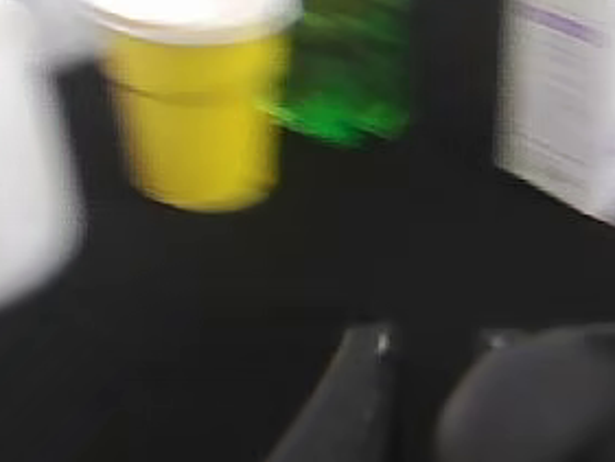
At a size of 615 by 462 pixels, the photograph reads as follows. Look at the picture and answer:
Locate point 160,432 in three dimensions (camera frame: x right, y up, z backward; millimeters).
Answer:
(-42, -58, -329)

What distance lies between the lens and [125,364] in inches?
13.91

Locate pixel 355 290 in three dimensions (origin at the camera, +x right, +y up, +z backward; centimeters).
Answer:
(1.7, -2.1, -38.0)

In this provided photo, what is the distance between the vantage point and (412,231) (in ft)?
1.33

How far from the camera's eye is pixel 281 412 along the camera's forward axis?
33.2 cm

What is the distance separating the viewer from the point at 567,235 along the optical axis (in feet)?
1.32

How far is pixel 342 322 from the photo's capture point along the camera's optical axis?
365 mm

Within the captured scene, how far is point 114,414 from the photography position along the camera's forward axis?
33.6 cm

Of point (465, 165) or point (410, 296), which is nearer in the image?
point (410, 296)

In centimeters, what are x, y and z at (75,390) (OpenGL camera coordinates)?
(-7.0, -4.8, -34.5)

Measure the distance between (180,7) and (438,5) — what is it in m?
0.22

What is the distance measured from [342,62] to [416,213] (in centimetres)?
7.4

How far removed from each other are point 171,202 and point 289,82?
2.91 inches

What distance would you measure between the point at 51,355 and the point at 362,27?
177 mm

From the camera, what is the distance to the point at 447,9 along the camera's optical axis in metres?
0.58

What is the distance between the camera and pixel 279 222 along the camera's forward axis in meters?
0.41

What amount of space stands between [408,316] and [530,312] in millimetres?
42

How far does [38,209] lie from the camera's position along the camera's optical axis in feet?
1.26

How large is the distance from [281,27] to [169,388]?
0.542ft
